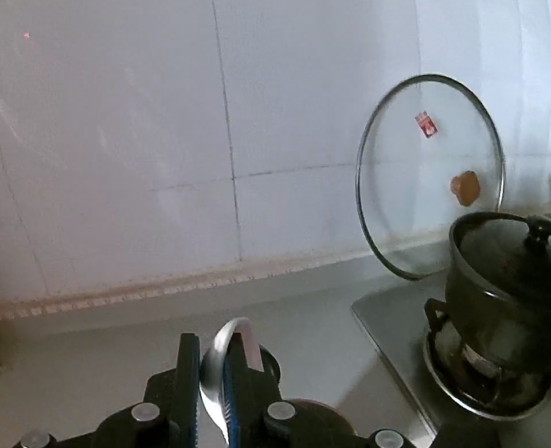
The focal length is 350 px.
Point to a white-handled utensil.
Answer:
(213, 375)

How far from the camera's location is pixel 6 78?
1.000ft

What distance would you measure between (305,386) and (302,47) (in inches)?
16.06

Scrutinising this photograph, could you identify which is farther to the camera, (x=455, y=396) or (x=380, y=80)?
(x=380, y=80)

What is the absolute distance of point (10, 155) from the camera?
343 mm

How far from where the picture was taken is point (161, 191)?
428 millimetres

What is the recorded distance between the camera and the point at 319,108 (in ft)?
1.45

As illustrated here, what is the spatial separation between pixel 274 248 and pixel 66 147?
316 mm

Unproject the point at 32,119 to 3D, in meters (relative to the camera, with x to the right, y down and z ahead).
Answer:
(-0.284, -0.135, 0.337)

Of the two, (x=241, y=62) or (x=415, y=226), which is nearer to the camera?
(x=241, y=62)

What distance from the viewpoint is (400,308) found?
0.49 meters

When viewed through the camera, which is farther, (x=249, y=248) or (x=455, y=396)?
(x=249, y=248)

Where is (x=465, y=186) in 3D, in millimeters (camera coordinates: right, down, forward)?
(277, -58, 453)

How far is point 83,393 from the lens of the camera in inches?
13.58

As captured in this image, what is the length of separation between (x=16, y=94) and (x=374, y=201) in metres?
0.52

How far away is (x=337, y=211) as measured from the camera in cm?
51.5

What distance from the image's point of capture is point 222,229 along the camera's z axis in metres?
0.47

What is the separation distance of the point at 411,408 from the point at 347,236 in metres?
0.28
